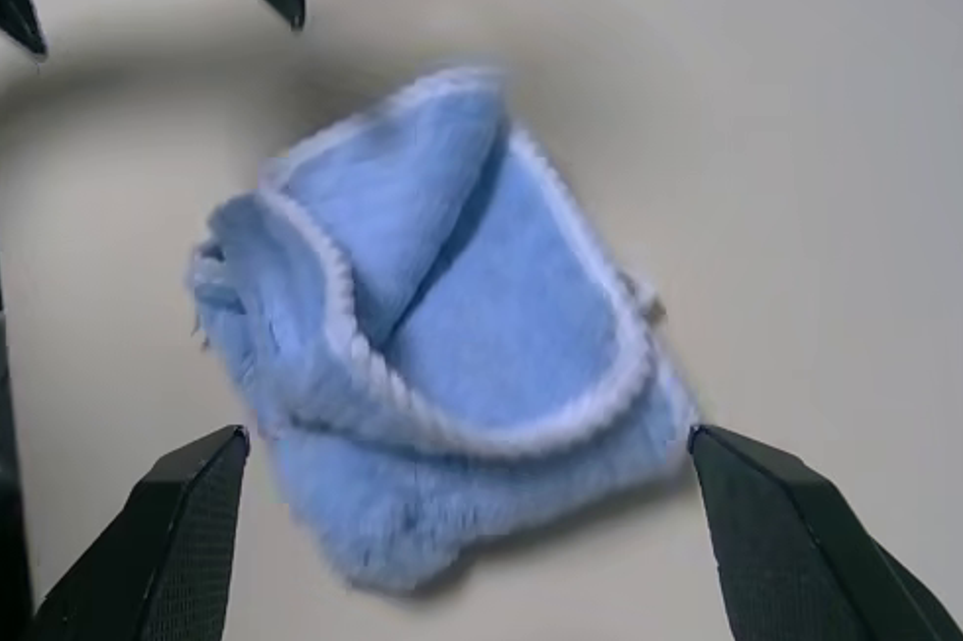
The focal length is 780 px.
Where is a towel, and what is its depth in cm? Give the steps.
Location: (451, 370)
Opposite edges: (253, 418), (602, 249)
Apparent size = sqrt((602 - 253)**2 + (418 - 249)**2) = 388 px
Actual size ~ 13.2 cm
Depth = focal length * actual size / apparent size = 780 * 13.2 / 388 = 26.5 cm
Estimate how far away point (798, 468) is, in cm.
10.2
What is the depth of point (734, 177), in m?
0.275
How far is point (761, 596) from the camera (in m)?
0.100
